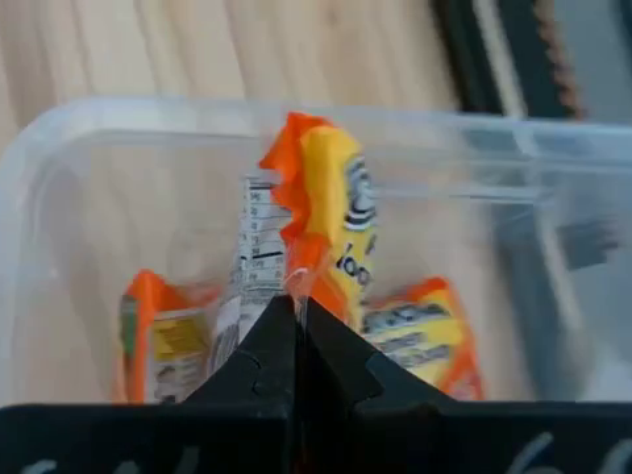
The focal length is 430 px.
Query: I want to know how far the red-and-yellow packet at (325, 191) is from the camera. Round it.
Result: It's roughly 11cm from the lens.
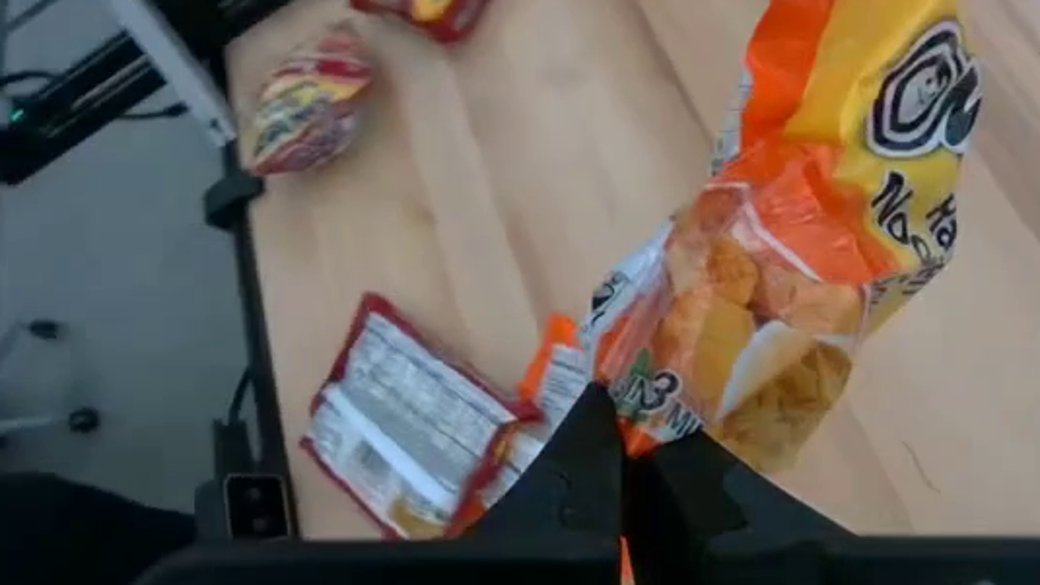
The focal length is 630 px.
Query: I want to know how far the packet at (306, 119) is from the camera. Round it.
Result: It's roughly 44cm from the lens.
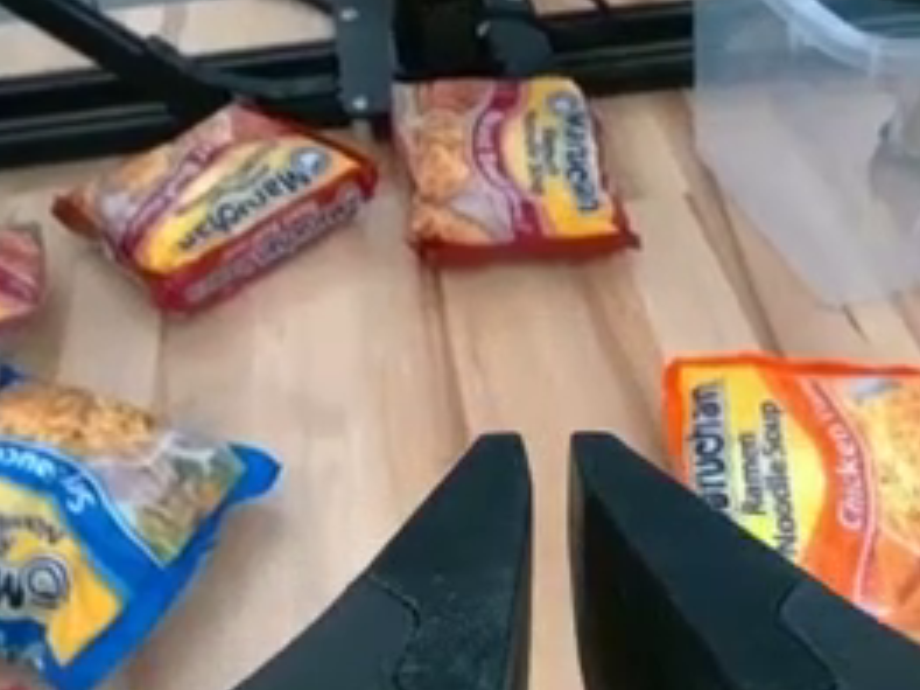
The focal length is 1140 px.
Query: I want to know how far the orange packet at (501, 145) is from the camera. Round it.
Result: It's roughly 59cm from the lens.
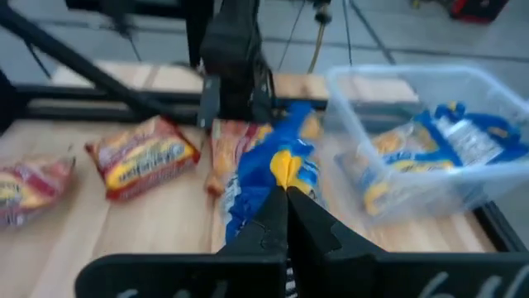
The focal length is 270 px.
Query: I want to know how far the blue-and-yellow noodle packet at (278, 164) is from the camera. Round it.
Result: It's roughly 11cm from the lens.
